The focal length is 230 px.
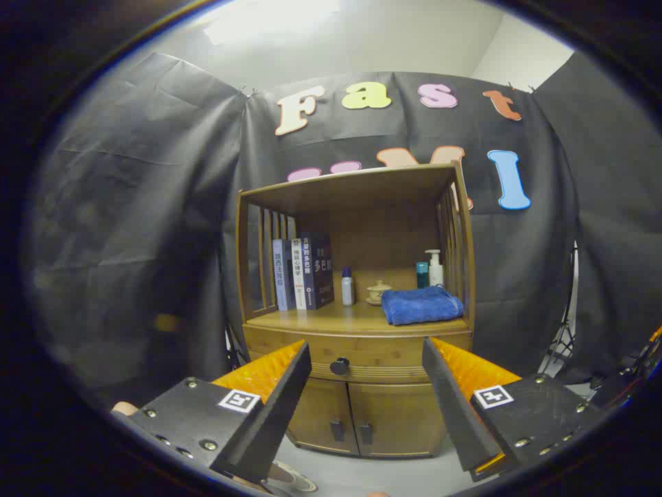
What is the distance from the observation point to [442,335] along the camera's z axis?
0.373 metres

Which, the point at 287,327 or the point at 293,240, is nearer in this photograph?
the point at 287,327

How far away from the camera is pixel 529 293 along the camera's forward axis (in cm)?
63.0

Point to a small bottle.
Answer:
[347, 287]

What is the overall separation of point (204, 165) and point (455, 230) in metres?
0.955

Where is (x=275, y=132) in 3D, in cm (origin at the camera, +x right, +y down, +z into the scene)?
(-29.8, -65.2, 95.6)

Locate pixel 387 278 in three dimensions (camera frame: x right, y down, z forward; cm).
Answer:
(19.7, 12.2, 77.5)

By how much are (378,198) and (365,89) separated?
0.737 metres

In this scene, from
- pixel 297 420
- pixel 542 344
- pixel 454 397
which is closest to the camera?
pixel 454 397

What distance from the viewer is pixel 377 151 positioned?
81.8cm

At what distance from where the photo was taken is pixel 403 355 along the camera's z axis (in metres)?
0.392

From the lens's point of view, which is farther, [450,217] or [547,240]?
[547,240]

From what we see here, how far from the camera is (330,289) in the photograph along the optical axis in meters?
0.793

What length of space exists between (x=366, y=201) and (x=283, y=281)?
0.389 m

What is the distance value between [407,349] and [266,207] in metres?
0.622

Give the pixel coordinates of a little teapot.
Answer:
[378,292]

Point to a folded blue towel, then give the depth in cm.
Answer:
(421,305), 44.1 cm

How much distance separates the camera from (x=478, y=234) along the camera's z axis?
73.0cm

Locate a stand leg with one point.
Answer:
(559, 344)

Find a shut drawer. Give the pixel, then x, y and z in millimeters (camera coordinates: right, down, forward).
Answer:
(363, 353), at (59, 251, 419)

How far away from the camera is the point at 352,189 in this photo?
1.951ft

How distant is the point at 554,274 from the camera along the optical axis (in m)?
0.592
